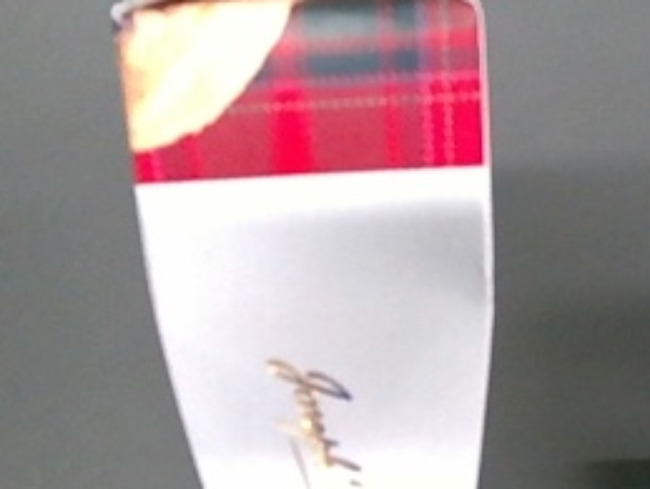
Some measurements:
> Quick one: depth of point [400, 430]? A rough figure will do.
5 inches
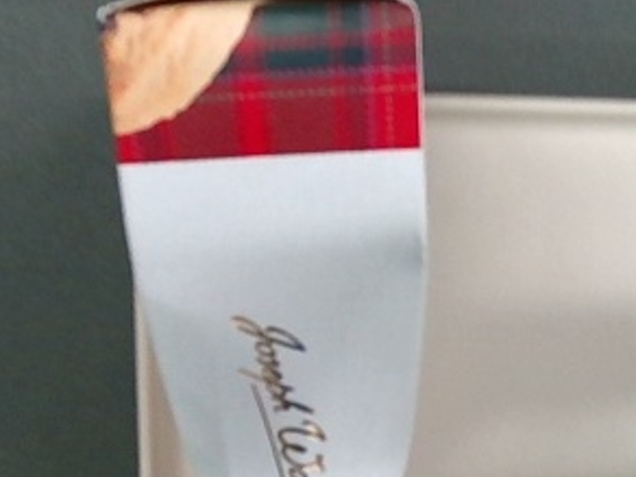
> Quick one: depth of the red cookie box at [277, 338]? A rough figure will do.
5 inches
